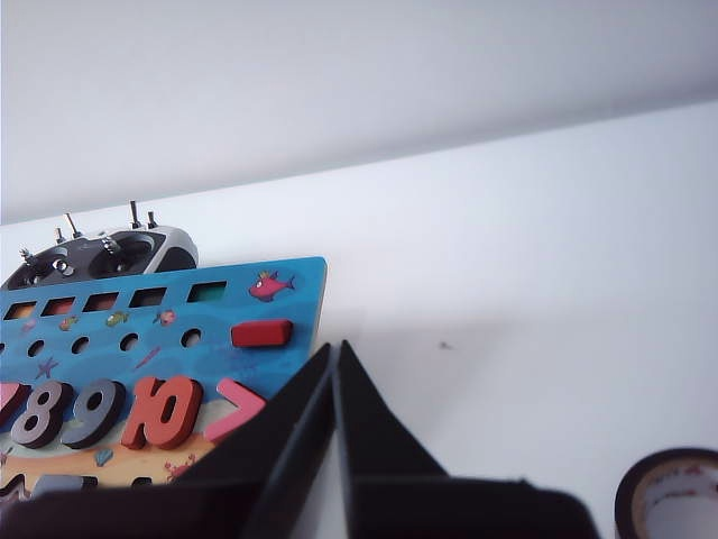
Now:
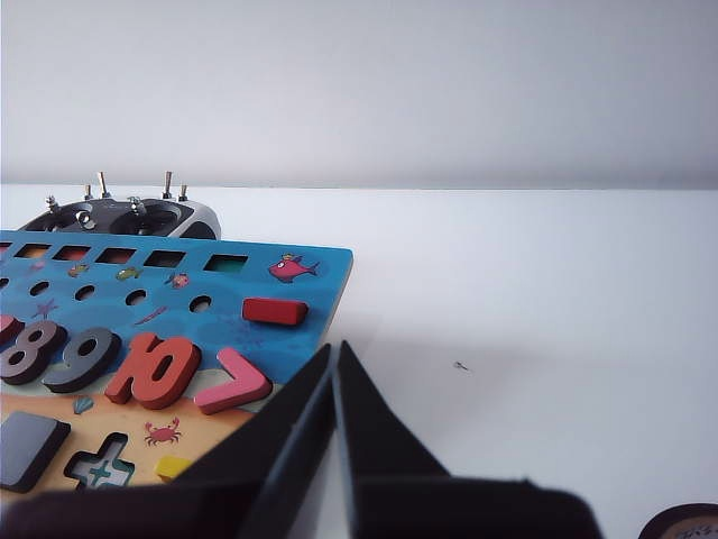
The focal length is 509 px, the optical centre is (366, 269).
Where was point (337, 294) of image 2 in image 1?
[317, 305]
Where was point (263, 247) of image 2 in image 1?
[238, 269]
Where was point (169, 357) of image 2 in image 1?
[173, 397]
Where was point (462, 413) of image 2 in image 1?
[453, 393]
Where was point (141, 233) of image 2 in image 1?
[120, 269]
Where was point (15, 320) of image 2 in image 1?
[20, 385]
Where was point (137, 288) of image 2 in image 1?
[128, 331]
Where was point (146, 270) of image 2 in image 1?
[133, 311]
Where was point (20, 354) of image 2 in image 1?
[34, 418]
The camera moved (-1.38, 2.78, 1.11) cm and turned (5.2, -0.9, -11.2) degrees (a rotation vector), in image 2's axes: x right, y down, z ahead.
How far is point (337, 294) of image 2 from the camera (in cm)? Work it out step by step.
In image 1: (317, 305)
Lens distortion: small
Without the rotation = (317, 305) rotated by (-5.2, 0.9, 11.2) degrees = (314, 342)
Shift in y = 342 - 294 = 48 px
Pixels from centre = 342 - 269 = 73 px
Depth = (focal length * move down - pixels from centre * move ahead) / shift = (509 * 2.78 - 73 * 1.11) / 48 = (1415.02 - 81.03) / 48 = 1333.99 / 48 = 27.8 cm
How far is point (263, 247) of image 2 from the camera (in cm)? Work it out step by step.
In image 1: (238, 269)
Lens distortion: small
Without the rotation = (238, 269) rotated by (-5.2, 0.9, 11.2) degrees = (244, 291)
Shift in y = 291 - 247 = 44 px
Pixels from centre = 291 - 269 = 22 px
Depth = (focal length * move down - pixels from centre * move ahead) / shift = (509 * 2.78 - 22 * 1.11) / 44 = (1415.02 - 24.42) / 44 = 1390.6 / 44 = 31.6 cm
